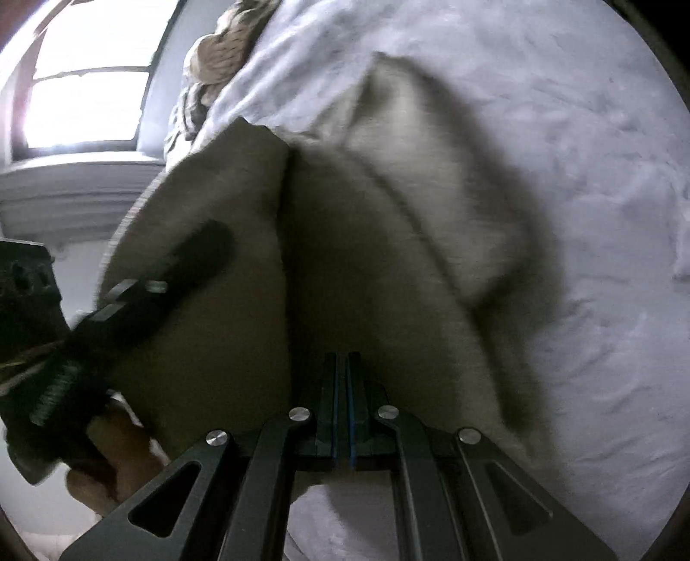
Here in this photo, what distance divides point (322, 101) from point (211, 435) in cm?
21.6

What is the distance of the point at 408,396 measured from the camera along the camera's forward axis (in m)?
0.10

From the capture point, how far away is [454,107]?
86 millimetres

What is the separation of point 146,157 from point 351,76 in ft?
6.21

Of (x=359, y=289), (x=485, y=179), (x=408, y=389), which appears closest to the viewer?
(x=485, y=179)

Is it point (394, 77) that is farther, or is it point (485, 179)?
point (394, 77)

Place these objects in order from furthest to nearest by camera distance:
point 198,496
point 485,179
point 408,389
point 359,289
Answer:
1. point 359,289
2. point 408,389
3. point 485,179
4. point 198,496

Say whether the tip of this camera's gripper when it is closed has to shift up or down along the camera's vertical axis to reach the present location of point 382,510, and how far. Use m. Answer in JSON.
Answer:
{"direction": "down", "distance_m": 0.082}

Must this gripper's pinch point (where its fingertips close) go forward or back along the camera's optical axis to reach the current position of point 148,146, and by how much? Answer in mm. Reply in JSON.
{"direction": "forward", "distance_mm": 1208}

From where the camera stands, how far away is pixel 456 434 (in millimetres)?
65

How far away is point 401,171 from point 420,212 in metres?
0.02

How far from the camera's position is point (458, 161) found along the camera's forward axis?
9.1cm

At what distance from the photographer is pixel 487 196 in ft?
0.27

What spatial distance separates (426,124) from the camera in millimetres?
98

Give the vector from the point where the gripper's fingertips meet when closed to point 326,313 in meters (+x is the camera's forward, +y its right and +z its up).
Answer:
(0.003, -0.006, 0.027)

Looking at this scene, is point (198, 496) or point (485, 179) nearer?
point (198, 496)

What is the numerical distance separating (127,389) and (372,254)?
12.0 cm

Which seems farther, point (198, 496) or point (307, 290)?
point (307, 290)

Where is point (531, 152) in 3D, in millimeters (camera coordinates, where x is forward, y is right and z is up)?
(63, 68, 49)

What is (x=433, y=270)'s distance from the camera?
103mm

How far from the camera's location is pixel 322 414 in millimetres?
78

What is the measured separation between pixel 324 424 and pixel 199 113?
2.240 feet

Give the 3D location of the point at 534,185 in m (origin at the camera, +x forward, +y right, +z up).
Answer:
(0.066, 0.067, 0.037)

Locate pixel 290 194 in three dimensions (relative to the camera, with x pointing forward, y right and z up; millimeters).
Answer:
(154, -29, 62)

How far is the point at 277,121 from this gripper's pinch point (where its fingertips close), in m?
0.24

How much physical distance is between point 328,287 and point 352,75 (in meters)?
0.15

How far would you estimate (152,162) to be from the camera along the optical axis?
1.29 m
